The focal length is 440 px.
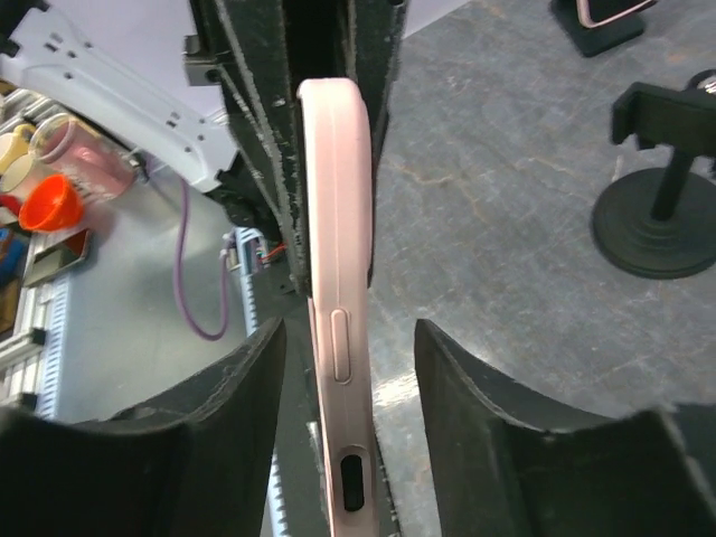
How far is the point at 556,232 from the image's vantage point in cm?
44.4

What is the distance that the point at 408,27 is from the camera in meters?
0.662

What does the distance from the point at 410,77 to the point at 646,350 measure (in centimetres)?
45.6

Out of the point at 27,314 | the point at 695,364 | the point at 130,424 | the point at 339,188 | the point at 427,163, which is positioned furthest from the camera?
the point at 27,314

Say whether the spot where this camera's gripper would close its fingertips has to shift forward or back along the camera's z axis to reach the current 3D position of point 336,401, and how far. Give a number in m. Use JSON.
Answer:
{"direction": "back", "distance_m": 0.042}

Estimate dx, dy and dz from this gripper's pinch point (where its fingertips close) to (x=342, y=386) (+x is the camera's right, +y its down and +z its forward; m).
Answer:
(-0.001, 0.008, -0.043)

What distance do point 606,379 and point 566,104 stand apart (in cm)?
31.3

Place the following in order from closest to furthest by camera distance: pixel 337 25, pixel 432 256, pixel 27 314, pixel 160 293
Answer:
pixel 337 25, pixel 432 256, pixel 160 293, pixel 27 314

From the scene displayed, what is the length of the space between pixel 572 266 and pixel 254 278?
38.0 cm

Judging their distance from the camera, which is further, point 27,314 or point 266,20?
point 27,314

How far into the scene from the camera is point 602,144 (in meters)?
0.462

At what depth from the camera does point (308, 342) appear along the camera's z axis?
0.505 metres

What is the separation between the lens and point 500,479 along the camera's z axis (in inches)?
2.43

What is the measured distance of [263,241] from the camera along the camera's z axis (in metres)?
0.593

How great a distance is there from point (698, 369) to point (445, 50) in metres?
0.493

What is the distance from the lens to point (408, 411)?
0.432 m

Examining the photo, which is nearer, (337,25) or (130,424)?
(130,424)

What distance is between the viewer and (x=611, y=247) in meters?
0.403

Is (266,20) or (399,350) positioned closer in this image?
(266,20)

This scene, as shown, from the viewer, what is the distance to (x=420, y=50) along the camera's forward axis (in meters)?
0.634

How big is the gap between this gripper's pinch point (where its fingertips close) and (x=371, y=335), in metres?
0.337

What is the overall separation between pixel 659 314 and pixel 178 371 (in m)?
0.540

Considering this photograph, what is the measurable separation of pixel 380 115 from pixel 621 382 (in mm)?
361

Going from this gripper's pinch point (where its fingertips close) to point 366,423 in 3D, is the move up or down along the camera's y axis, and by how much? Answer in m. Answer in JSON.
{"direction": "down", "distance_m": 0.018}

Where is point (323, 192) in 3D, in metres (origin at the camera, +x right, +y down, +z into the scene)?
(-0.007, -0.015, 0.089)

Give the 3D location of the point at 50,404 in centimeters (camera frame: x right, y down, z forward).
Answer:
(-45.1, 20.0, 63.9)

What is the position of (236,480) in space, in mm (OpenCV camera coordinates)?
(-23, 41, 84)
